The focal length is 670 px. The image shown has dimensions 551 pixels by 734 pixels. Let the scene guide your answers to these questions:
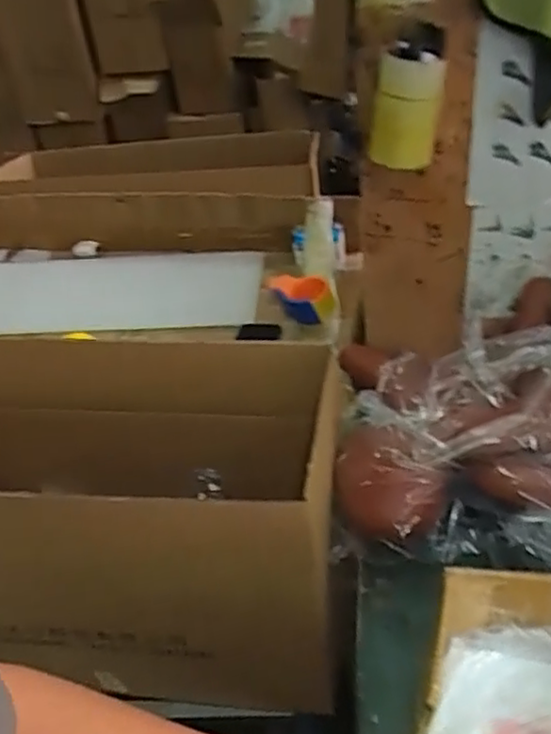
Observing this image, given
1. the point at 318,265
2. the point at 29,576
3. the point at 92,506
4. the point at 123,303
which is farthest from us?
the point at 123,303

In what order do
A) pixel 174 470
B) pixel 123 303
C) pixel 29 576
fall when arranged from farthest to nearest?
1. pixel 123 303
2. pixel 174 470
3. pixel 29 576

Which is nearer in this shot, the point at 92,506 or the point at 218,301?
the point at 92,506

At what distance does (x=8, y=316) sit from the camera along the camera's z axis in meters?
1.51

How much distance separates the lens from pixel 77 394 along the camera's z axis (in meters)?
1.10

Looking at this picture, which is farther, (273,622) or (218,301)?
(218,301)

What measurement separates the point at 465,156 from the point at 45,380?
2.406 ft

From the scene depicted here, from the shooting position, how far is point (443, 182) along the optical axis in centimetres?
94.0

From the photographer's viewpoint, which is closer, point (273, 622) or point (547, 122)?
point (547, 122)

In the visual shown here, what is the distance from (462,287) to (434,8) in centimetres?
40.7

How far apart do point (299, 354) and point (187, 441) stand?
0.27 m

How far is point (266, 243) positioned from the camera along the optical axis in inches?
57.04

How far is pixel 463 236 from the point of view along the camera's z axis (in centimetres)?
98.6

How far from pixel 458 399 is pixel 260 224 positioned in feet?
2.25

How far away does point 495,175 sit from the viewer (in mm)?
923

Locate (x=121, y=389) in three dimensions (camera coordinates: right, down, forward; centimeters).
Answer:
(-24.9, 3.6, 109.3)

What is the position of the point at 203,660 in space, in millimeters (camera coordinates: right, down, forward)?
(-105, 431, 1003)

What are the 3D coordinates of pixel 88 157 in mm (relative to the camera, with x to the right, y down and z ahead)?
(-443, -495, 1587)

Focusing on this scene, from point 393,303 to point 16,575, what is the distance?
0.68 m

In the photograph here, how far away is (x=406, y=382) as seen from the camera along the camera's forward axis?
1.08 meters

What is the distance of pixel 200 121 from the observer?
275.3cm

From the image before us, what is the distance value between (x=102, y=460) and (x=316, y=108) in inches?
79.71

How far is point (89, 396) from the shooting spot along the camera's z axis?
3.627 ft
